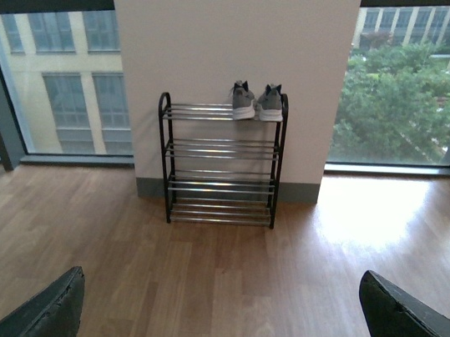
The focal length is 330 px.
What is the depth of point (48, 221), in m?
1.428
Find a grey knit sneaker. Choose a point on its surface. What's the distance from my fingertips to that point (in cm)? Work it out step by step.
Where the fingertips would meet: at (221, 278), depth ~ 10.0 cm
Grey knit sneaker: at (268, 104), depth ~ 121.2 cm
Ahead = object depth - fingertip depth = 121.2 - 10.0 = 111.2 cm
Right of the fingertips ~ 25.8 cm
Down from the fingertips ~ -38.6 cm
Straight-line distance = sqrt(ahead**2 + right**2 + down**2) = sqrt(111.2**2 + 25.8**2 + (-38.6)**2) = 120.5 cm
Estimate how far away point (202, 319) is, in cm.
100.8
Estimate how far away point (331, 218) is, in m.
1.444
